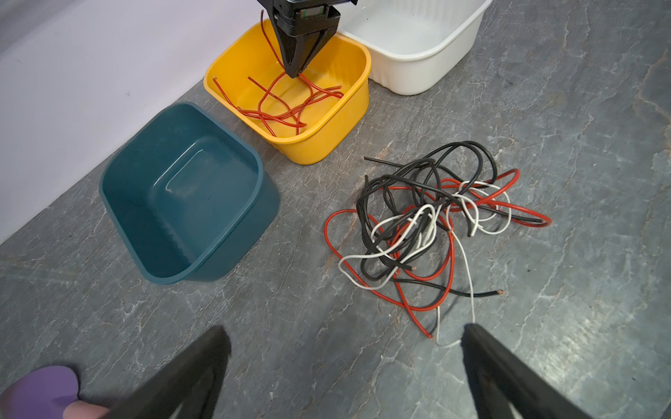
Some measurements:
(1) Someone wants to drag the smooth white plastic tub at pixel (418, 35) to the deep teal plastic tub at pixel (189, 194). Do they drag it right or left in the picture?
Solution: left
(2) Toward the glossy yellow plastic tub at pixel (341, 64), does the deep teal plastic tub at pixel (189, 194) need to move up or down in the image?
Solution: up
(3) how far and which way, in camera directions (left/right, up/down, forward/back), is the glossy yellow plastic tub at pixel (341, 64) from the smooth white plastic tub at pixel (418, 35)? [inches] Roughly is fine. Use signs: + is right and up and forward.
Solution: [-5, -2, -1]
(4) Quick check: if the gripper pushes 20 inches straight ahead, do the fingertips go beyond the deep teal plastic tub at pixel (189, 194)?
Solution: yes
